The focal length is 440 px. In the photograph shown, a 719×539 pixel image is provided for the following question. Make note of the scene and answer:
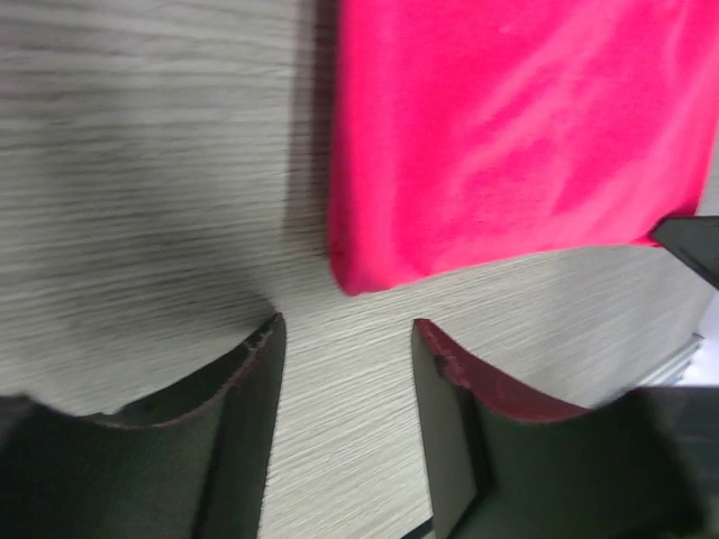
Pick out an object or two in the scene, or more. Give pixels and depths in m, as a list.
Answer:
- crimson-red t-shirt (506,124): 0.153 m

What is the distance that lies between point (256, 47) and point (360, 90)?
0.029 metres

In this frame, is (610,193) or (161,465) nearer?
(161,465)

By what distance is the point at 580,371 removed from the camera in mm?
365

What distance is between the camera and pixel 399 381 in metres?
0.210

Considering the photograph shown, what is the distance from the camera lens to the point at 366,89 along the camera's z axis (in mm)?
120

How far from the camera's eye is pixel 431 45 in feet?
0.414

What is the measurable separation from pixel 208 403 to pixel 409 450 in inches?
7.63

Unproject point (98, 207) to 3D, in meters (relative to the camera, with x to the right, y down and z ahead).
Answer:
(-0.062, -0.015, 0.104)

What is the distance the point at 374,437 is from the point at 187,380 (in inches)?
5.81

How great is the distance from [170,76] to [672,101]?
215mm

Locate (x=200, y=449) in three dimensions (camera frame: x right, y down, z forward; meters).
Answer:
(-0.024, 0.026, 0.065)

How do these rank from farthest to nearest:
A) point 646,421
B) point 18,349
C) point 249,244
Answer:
point 249,244 > point 18,349 > point 646,421

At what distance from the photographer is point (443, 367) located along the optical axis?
9.8 cm

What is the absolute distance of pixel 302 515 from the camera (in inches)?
8.28

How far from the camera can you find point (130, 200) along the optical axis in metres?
0.107

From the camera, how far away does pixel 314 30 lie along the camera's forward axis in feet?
0.382
